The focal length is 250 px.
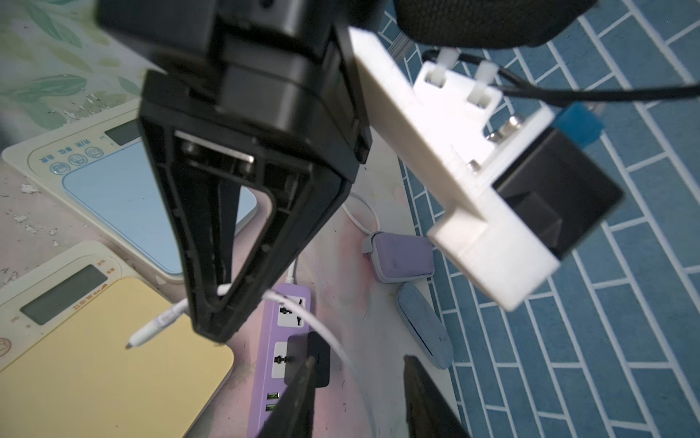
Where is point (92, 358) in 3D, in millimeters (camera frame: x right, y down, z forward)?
(-206, 96, 193)

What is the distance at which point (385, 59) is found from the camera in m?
0.076

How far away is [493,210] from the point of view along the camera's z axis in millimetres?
80

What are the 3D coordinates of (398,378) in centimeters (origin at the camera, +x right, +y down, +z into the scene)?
(7.5, 23.6, 41.1)

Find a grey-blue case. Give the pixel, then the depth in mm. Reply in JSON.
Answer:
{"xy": [424, 329], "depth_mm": 438}

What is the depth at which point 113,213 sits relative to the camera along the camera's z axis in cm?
23.3

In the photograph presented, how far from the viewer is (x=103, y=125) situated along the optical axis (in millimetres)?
260

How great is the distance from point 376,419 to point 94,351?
0.339 metres

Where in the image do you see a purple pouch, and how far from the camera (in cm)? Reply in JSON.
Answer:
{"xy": [401, 257], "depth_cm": 45.5}

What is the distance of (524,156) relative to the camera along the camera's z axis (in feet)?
0.271

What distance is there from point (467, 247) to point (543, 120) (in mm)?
47

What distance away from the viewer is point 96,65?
29.5cm

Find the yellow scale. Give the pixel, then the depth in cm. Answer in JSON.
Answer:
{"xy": [94, 360], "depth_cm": 19.3}

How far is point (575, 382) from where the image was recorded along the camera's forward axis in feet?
1.155

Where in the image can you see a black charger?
[318,360]

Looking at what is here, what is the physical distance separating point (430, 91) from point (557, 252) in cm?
6.9

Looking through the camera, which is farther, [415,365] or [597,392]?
[597,392]

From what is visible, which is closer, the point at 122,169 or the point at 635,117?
the point at 122,169

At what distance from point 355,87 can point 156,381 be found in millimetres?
269

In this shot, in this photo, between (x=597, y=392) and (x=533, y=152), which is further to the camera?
(x=597, y=392)

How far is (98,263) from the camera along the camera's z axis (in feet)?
0.738
